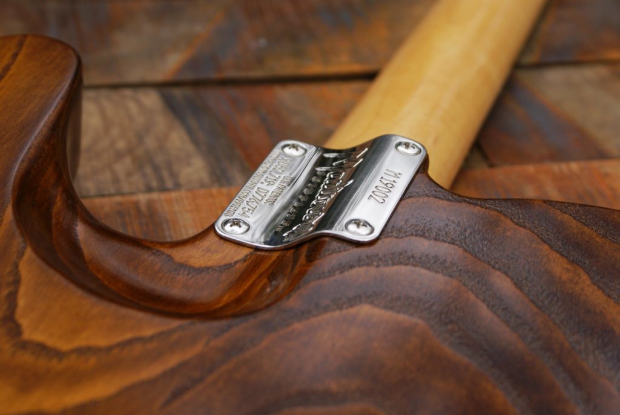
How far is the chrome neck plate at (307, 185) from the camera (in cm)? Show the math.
Opposite edges: (216, 231), (425, 149)
Real size: about 7.0 cm
Size in the image = sqrt((425 - 216)^2 + (231 - 149)^2) = 225 px
Focal length: about 1290 px
Depth = focal length * real size / size in the image = 1290 * 7.0 / 225 = 40.1 cm
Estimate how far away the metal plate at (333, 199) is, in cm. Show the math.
Opposite edges: (216, 233), (426, 151)
Real size: about 7.0 cm
Size in the image = sqrt((426 - 216)^2 + (233 - 151)^2) = 225 px
Depth = focal length * real size / size in the image = 1290 * 7.0 / 225 = 40.1 cm
